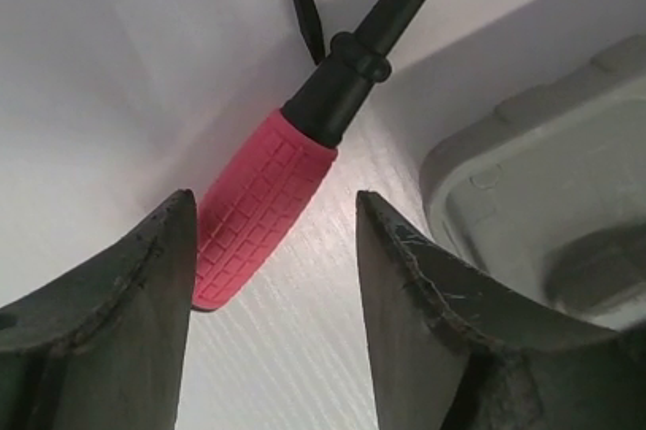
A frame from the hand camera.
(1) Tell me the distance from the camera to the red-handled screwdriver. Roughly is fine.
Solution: 15 centimeters.
